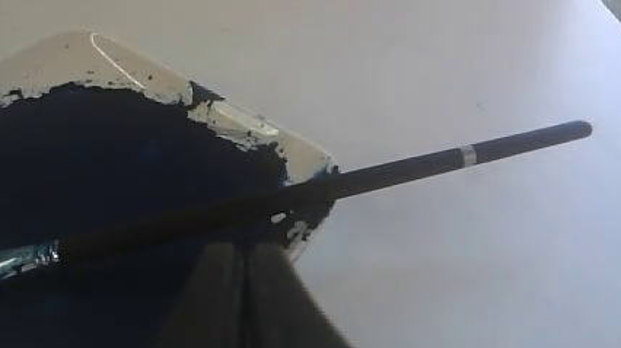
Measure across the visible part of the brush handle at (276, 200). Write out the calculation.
Actual size ≈ 23.7 cm
Edges: (60, 253), (587, 124)
Apparent size = √((587 − 60)² + (253 − 124)²) = 543 px
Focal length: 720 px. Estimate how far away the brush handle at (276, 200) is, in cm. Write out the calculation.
Depth = focal length × actual size / apparent size = 720 × 23.7 / 543 = 31.4 cm
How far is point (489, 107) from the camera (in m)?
0.421
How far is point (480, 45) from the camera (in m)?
0.477
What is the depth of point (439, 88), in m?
0.438
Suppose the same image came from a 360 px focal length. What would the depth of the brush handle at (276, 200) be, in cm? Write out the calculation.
Depth = focal length × actual size / apparent size = 360 × 23.7 / 543 = 15.7 cm
